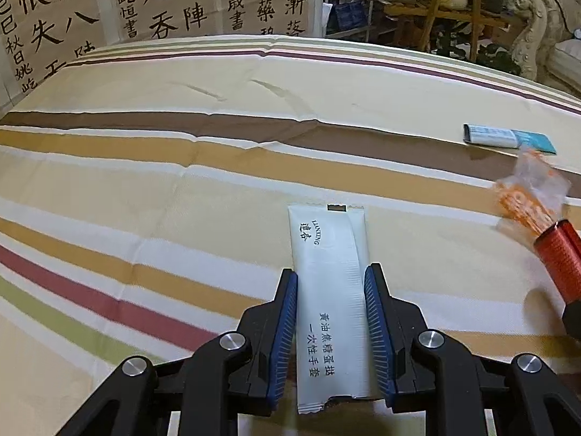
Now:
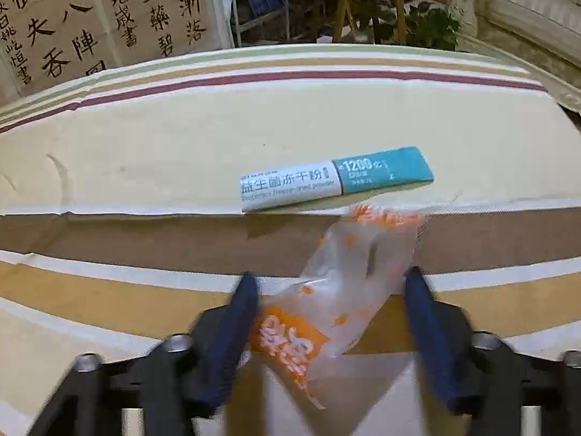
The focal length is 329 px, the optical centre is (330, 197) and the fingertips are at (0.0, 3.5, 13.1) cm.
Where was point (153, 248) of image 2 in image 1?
[404, 153]
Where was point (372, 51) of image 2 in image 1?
[499, 74]
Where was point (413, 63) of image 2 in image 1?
[528, 89]
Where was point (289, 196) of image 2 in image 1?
[494, 140]
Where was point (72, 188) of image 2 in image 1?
[306, 104]
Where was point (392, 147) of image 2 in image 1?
[534, 132]
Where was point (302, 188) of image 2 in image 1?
[500, 138]
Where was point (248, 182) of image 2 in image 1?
[470, 127]
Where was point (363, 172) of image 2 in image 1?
[526, 139]
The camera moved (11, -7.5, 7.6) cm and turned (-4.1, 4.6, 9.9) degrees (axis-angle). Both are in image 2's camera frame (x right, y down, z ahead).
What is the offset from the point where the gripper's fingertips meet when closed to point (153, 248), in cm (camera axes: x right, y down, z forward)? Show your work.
Match in image 1: (404, 153)
Lens distortion: too large to triangulate
Depth by eye: about 13.7 cm
Right of the camera: about -8.3 cm
Down from the camera: about 2.4 cm
Offset = (right, down, depth) - fingertips = (-8.3, 2.4, 13.7) - (0.0, 3.5, 13.1) = (-8.3, -1.1, 0.6) cm
Would closing now pinch that exact spot? no
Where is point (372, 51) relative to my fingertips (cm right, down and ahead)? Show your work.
Match in image 1: (499, 74)
Lens distortion: too large to triangulate
Depth by eye: about 25.3 cm
Right of the camera: about 3.5 cm
Down from the camera: about -12.1 cm
Offset = (right, down, depth) - fingertips = (3.5, -12.1, 25.3) - (0.0, 3.5, 13.1) = (3.5, -15.6, 12.2) cm
Would closing now pinch that exact spot? no
